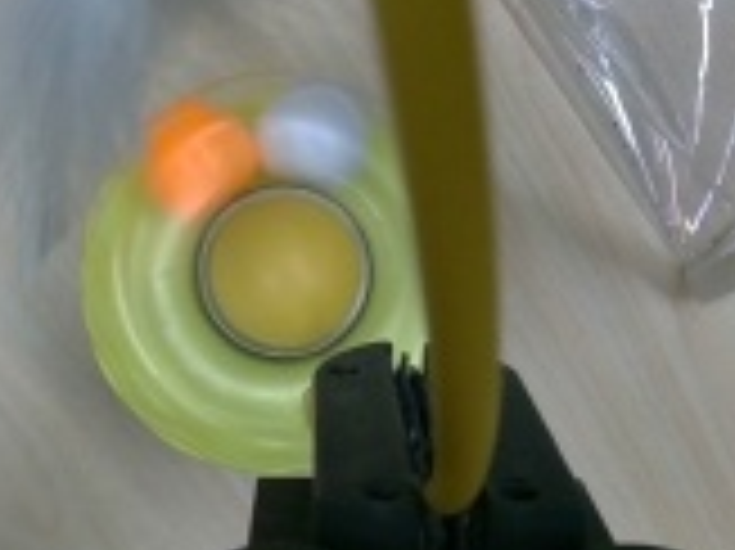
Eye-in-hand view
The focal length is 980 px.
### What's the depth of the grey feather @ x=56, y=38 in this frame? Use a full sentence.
Looking through the camera, the grey feather @ x=56, y=38 is about 24.9 centimeters away.

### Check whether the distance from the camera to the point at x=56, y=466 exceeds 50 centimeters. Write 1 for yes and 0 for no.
0

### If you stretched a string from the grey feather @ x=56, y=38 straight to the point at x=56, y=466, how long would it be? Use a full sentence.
The distance of the grey feather @ x=56, y=38 from the point at x=56, y=466 is about 11.4 centimeters.

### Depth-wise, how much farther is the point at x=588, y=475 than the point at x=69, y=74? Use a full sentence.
Seen from the camera, the point at x=588, y=475 lies further off than the point at x=69, y=74 by about 4.4 centimeters.

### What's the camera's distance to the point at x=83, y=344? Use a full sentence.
Seen from the camera, the point at x=83, y=344 lies at a depth of 26.2 centimeters.

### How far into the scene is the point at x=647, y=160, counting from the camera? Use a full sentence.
In this image, the depth of the point at x=647, y=160 is roughly 28.1 centimeters.

